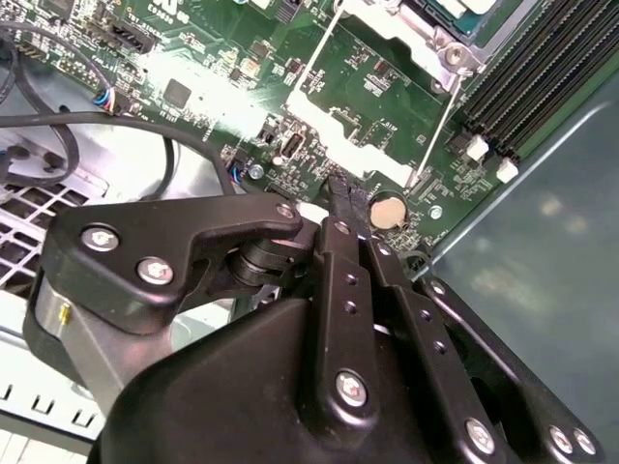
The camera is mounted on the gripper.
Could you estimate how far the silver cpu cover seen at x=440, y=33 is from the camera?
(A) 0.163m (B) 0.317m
A
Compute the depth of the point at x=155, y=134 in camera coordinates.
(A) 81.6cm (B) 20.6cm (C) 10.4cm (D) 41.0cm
B
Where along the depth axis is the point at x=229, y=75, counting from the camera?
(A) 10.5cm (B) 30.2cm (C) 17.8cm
C
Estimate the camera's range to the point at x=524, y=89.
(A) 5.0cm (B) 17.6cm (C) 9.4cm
B
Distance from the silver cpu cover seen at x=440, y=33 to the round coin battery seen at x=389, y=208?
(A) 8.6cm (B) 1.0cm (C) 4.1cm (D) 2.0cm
A
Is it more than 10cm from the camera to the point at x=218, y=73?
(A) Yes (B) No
A
